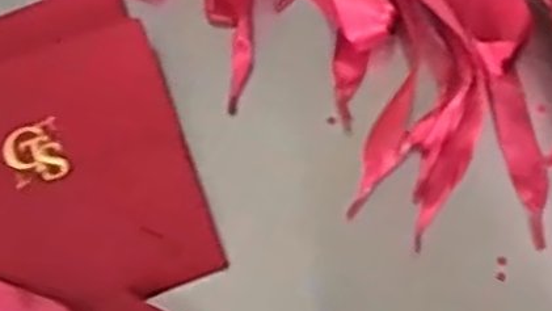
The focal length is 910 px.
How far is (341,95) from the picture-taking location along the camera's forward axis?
1.597ft

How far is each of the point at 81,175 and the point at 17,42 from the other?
3.31 inches

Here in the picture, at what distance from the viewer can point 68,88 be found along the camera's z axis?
0.486m

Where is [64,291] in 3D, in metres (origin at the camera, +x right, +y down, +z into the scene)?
(-0.100, 0.064, 0.450)

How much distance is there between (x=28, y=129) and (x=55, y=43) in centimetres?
5.2

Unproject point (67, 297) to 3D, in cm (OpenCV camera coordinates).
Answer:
(-9.8, 6.7, 44.9)

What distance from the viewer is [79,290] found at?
45.0 cm

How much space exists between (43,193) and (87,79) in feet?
0.209

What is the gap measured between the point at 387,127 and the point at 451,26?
6.3 centimetres

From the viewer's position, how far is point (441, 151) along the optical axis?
46.6 cm

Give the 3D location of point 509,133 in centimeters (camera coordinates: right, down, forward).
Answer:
(12.2, -1.1, 46.6)

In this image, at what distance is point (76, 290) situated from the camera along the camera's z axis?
1.476 ft

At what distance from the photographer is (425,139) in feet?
1.531

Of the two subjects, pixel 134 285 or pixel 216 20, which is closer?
pixel 134 285

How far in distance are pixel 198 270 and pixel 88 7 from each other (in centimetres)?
15.9

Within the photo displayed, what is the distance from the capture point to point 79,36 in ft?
1.645

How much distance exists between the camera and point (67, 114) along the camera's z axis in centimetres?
48.2

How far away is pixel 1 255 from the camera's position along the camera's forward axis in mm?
457

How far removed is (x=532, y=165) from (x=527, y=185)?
1.1cm
